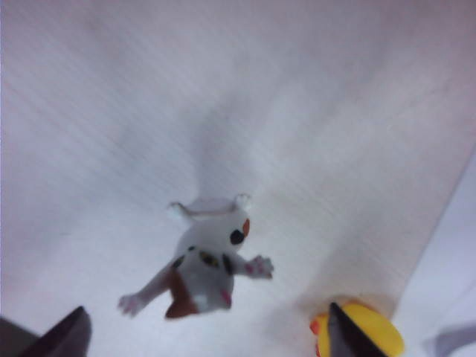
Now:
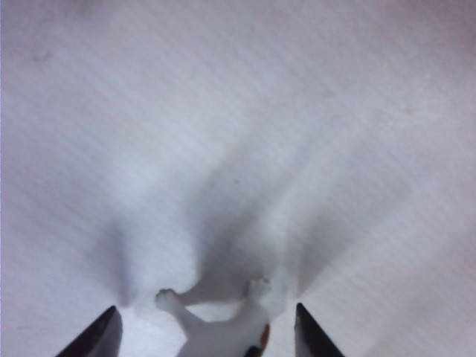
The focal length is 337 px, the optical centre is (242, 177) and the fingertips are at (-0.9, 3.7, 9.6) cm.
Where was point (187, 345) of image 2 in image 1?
[188, 231]
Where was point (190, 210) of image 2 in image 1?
[193, 139]
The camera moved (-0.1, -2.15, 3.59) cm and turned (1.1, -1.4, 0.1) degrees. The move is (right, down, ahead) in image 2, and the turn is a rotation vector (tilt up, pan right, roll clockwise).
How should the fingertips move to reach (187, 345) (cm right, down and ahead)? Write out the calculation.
In image 1: (188, 231)
Lens distortion: small
With the camera's turn undone = (188, 231) rotated by (-1.1, 1.4, -0.1) degrees = (196, 238)
Disparity in y = 238 - 345 = -107 px
Pixels from centre = 238 - 177 = 61 px
Depth = (focal length × move down - pixels from centre × move ahead) / disparity = (337 × (-2.15) - 61 × 3.59) / (-107) = (-724.55 - 218.99) / (-107) = -943.54 / (-107) = 8.8 cm
Right of the camera = (x - centre x) × depth / focal length = (187 - 242) × 8.8 / 337 = -1.4 cm
Down from the camera = (y - centre y) × depth / focal length = (345 - 177) × 8.8 / 337 = 4.4 cm
From the fingertips = (right, down, depth) - fingertips = (-1.4, 4.4, 8.8) - (-0.9, 3.7, 9.6) = (-0.5, 0.7, -0.8) cm
Between the fingers? yes
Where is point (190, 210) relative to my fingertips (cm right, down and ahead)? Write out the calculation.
In image 1: (193, 139)
Lens distortion: small
With the camera's turn undone = (193, 139) rotated by (-1.1, 1.4, -0.1) degrees = (201, 146)
Disparity in y = 146 - 210 = -64 px
Pixels from centre = 146 - 177 = -31 px
Depth = (focal length × move down - pixels from centre × move ahead) / disparity = (337 × (-2.15) - (-31) × 3.59) / (-64) = (-724.55 - (-111.29)) / (-64) = -613.26 / (-64) = 9.6 cm
Right of the camera = (x - centre x) × depth / focal length = (190 - 242) × 9.6 / 337 = -1.5 cm
Down from the camera = (y - centre y) × depth / focal length = (210 - 177) × 9.6 / 337 = 0.9 cm
From the fingertips = (right, down, depth) - fingertips = (-1.5, 0.9, 9.6) - (-0.9, 3.7, 9.6) = (-0.6, -2.8, 0.0) cm
Between the fingers? no
